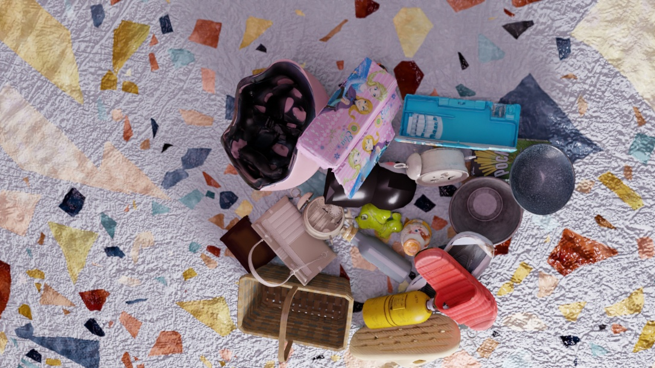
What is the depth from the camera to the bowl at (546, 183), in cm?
106.3
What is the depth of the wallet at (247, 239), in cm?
126.3
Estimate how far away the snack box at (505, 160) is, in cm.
111.0
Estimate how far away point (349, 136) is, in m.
0.977
